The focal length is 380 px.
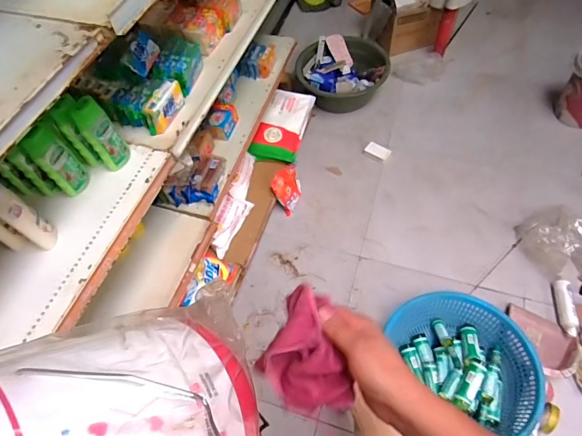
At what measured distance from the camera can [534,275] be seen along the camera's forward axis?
1325 millimetres

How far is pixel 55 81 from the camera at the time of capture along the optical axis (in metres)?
0.57

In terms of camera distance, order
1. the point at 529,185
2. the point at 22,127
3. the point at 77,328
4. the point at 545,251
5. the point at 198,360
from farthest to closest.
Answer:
the point at 529,185 → the point at 545,251 → the point at 77,328 → the point at 22,127 → the point at 198,360

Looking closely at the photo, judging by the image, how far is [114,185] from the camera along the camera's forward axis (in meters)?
0.82

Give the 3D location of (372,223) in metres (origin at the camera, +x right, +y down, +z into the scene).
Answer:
(0.322, 0.023, 1.504)

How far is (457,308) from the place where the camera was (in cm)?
125.5

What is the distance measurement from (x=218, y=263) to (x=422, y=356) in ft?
2.38

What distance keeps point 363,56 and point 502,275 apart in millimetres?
1131

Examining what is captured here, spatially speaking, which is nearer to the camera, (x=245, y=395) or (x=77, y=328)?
(x=245, y=395)

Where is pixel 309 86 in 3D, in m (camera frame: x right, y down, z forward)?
(0.081, -0.584, 1.695)

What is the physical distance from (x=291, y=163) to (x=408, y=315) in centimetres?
73.0

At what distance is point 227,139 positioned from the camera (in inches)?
48.69

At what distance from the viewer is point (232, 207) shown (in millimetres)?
1410

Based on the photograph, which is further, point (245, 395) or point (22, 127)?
point (22, 127)

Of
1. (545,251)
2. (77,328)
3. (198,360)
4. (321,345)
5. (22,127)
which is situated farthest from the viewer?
(545,251)

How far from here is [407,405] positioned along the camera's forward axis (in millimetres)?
329

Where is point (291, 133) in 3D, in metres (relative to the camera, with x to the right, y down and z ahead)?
(0.001, -0.351, 1.583)

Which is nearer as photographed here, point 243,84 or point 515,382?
point 515,382

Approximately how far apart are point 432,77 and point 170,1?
1.17m

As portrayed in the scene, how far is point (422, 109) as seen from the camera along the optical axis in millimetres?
1688

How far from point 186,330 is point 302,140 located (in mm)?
1479

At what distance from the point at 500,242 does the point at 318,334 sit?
4.481 feet

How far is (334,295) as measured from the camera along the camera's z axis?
139.5 cm
